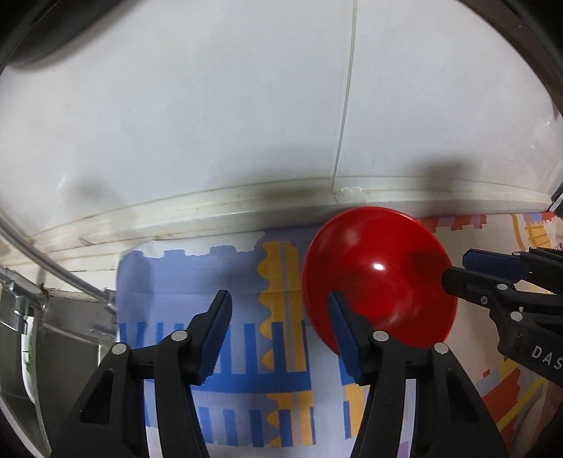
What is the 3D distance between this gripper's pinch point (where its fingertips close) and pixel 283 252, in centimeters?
7.2

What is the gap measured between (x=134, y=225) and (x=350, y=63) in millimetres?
234

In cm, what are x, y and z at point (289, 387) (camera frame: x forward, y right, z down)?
(14.5, 0.8, 11.9)

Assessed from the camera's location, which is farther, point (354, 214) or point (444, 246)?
point (444, 246)

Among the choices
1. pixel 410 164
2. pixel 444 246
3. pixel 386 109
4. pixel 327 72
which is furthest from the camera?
pixel 444 246

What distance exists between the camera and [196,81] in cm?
9.7

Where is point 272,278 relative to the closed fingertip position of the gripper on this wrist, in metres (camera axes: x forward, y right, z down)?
(0.060, -0.006, -0.001)

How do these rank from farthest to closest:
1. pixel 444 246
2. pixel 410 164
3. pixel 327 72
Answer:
pixel 444 246, pixel 410 164, pixel 327 72

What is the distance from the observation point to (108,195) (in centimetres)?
15.9

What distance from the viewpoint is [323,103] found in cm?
11.9

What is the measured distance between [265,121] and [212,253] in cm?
12.6

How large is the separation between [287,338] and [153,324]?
0.423 ft

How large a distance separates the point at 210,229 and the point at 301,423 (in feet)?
0.630

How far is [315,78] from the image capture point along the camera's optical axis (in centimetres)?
10.3

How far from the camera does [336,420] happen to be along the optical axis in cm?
12.6

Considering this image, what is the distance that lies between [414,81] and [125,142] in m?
0.213

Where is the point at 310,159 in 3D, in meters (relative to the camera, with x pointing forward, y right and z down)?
(0.160, 0.025, -0.063)

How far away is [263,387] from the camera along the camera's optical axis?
14.6 centimetres

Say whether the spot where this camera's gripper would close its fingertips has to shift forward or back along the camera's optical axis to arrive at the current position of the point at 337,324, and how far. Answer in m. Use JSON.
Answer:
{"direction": "back", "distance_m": 0.039}

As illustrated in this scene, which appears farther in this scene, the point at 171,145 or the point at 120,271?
the point at 120,271

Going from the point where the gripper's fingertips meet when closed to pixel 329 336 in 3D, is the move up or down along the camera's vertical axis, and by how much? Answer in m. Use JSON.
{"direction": "down", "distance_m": 0.023}

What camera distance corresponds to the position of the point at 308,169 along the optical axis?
0.557ft

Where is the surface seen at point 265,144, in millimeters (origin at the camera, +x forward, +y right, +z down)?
(146, -10, -68)

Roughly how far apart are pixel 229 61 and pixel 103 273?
26.8cm

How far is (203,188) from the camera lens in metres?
0.176

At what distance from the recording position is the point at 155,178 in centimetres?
15.6
